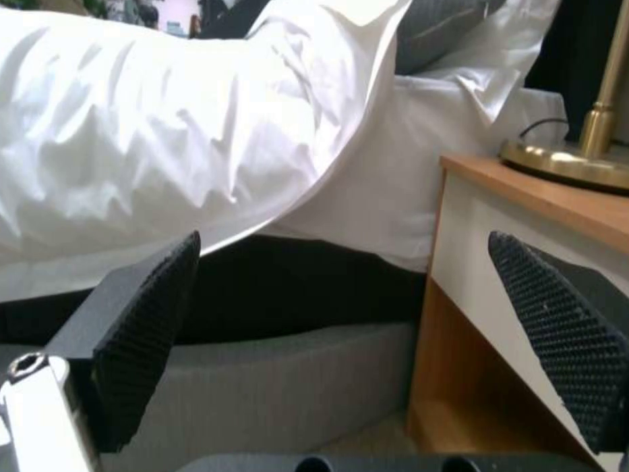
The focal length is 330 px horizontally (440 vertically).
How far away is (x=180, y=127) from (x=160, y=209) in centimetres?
7.3

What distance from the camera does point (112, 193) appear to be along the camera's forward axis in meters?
0.363

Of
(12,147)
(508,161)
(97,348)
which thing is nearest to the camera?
(97,348)

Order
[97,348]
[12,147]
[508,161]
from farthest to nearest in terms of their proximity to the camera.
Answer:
[508,161], [12,147], [97,348]

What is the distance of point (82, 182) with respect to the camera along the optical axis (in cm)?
35.6

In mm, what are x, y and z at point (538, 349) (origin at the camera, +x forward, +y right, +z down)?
(94, 64, 24)

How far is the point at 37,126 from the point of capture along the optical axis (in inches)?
13.80

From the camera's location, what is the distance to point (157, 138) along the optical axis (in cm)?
36.3

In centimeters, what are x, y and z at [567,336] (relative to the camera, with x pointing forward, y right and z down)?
(8.4, 6.5, 1.9)

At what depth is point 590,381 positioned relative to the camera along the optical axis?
0.253ft

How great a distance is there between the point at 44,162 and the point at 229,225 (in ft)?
0.649

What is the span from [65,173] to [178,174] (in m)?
0.116

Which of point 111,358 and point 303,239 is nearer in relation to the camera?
point 111,358

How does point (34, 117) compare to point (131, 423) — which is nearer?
point (131, 423)

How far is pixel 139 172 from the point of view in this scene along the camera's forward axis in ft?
1.194

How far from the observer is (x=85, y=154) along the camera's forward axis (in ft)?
1.161

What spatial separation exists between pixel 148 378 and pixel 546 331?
0.109m

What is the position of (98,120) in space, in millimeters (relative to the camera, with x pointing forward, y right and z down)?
(355, -232, -93)

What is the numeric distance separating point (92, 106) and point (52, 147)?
0.052 meters

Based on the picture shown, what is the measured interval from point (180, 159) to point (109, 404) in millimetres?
326

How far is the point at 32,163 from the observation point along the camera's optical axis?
0.351 meters

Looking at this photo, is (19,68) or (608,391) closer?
(608,391)

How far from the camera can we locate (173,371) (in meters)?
0.447
